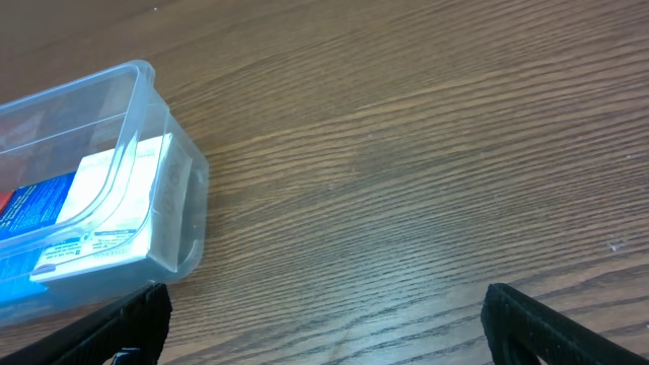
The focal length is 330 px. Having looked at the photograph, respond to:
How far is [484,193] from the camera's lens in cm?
20.8

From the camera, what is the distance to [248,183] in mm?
266

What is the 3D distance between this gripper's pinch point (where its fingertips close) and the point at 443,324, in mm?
110

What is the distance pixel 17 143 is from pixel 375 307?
1.012ft

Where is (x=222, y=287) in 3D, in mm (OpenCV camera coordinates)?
(-66, 71, 220)

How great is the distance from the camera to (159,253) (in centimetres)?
20.2

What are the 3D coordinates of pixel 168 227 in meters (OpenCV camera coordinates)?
(-0.101, 0.031, 0.217)

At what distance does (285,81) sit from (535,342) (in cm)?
30.2

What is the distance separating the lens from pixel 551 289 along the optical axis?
0.169m

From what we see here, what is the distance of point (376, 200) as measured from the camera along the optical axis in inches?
8.89

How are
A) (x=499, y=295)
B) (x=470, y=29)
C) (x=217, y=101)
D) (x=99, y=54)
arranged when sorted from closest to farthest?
(x=499, y=295), (x=470, y=29), (x=217, y=101), (x=99, y=54)

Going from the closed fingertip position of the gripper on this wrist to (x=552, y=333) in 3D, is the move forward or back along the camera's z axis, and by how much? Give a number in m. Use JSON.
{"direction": "back", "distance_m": 0.029}

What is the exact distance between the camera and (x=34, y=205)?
10.35 inches

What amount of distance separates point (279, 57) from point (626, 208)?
314 mm

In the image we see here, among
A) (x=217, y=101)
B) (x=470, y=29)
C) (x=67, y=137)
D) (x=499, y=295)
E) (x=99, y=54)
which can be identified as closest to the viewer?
(x=499, y=295)

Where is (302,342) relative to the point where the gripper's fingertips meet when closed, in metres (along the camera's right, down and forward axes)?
(-0.011, 0.057, 0.092)

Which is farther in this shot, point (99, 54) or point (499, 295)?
point (99, 54)

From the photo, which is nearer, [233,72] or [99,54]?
[233,72]

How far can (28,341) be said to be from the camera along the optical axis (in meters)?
0.237

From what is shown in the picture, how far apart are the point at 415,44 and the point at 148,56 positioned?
0.349m

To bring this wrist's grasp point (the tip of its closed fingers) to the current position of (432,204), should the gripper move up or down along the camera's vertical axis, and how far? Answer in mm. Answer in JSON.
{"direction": "up", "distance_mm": 20}

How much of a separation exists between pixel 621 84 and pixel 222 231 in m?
0.301

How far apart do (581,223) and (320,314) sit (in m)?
0.156

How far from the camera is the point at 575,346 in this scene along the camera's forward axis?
60 millimetres

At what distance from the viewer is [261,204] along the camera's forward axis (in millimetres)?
251

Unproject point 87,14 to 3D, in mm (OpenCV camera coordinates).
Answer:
(-390, -278, 544)
